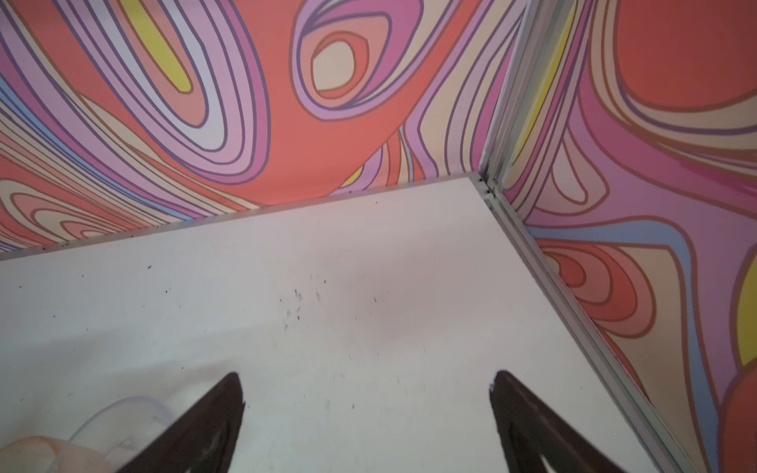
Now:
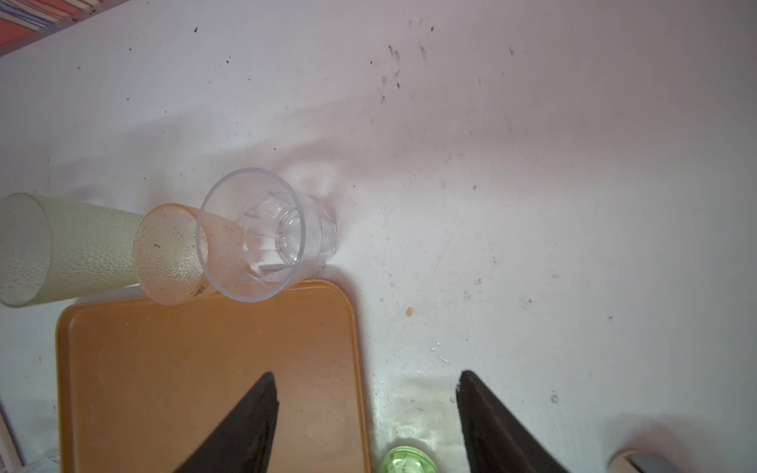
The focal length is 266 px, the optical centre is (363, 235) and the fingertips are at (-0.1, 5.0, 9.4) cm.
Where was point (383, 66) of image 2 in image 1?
[289, 303]
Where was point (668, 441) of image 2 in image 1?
out of view
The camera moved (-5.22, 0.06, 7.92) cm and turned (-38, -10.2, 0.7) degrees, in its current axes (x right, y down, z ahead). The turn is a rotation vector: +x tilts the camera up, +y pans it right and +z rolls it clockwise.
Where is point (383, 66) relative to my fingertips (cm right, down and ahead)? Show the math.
Match in image 1: (289, 303)
Lens distortion: small, but non-square pixels can throw off triangulation
Depth ≈ 24.9 cm
Right of the camera ≈ 1.9 cm
Down from the camera ≈ -14.9 cm
Offset = (right, down, depth) − fingertips = (1.9, -14.9, 24.9) − (-0.1, 5.0, 9.4) = (2.0, -19.9, 15.5) cm
Is that point where the fingertips would close? no
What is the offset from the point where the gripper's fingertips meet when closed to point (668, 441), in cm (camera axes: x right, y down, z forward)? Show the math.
Match in image 1: out of view, so can't triangulate
Depth ≈ 19.0 cm
Right of the camera ≈ 21.9 cm
Down from the camera ≈ 13.8 cm
Offset = (right, down, depth) − fingertips = (21.9, 13.8, 19.0) − (-0.1, 5.0, 9.4) = (22.0, 8.8, 9.6) cm
Is that point where the fingertips would close? no
